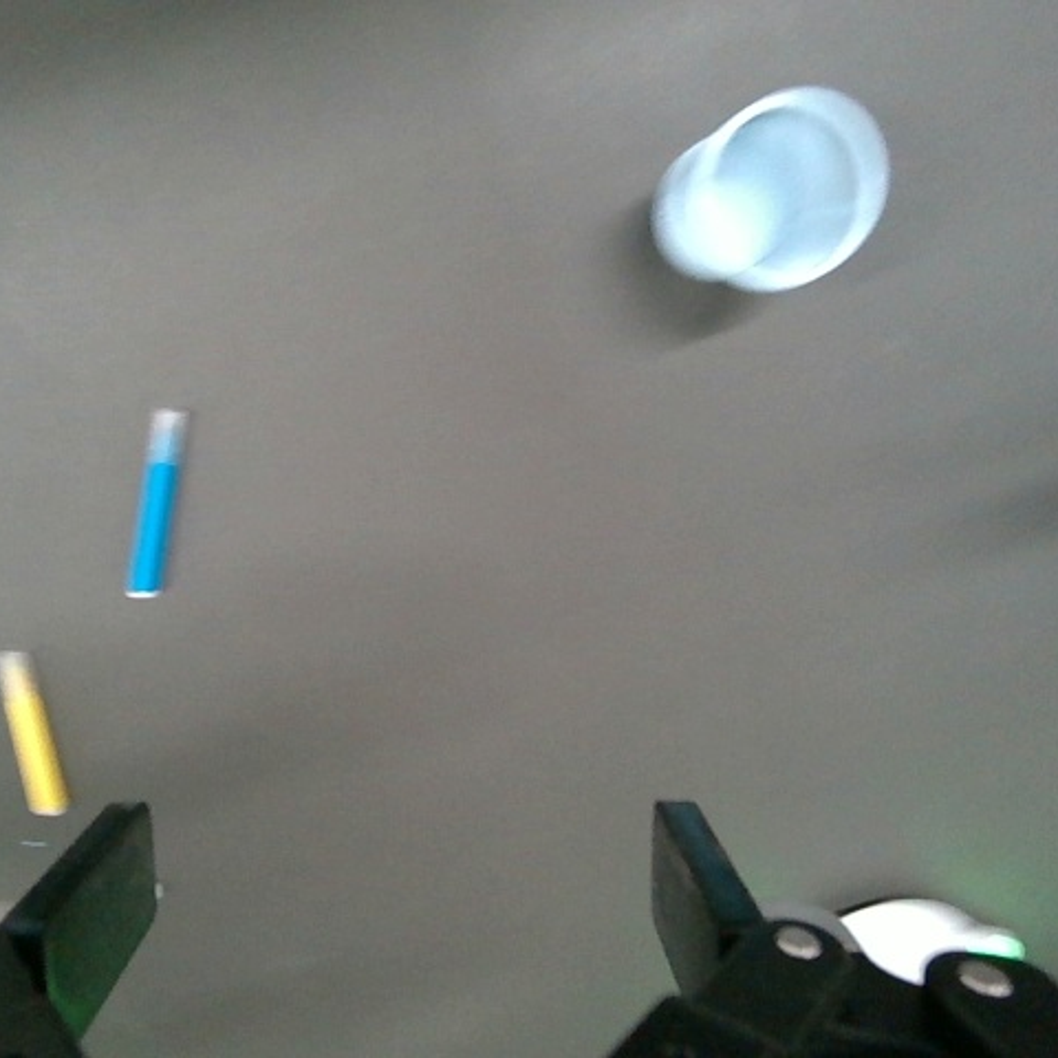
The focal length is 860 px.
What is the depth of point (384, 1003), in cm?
70.7
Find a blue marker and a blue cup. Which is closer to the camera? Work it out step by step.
Blue marker: pixel (155, 503), depth ≈ 57.0 cm
Blue cup: pixel (772, 190), depth ≈ 49.7 cm
Depths: 49.7 < 57.0
Answer: blue cup
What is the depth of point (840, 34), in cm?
48.3
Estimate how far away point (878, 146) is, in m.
0.499
